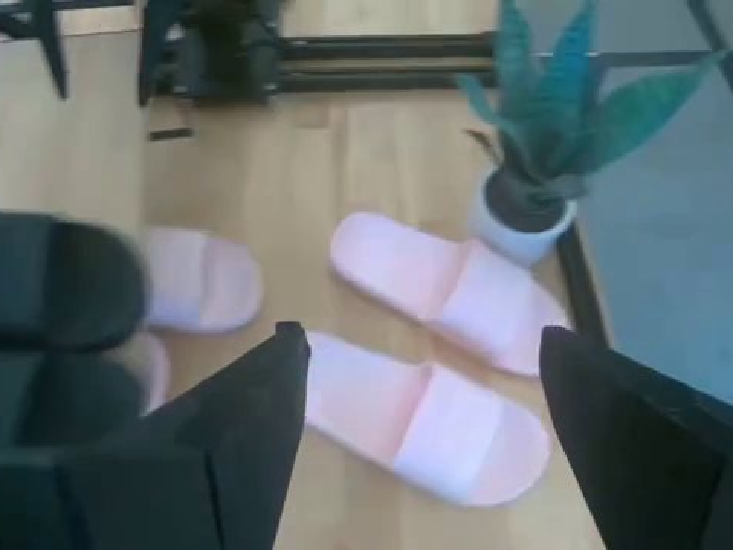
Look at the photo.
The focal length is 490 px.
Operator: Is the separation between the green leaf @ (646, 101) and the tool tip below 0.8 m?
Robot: yes
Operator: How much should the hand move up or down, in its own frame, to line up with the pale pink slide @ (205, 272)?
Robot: 0.105 m down
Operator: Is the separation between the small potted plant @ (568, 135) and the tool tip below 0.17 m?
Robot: no
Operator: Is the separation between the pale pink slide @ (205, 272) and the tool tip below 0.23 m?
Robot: no
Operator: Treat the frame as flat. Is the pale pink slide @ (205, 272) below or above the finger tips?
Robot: above
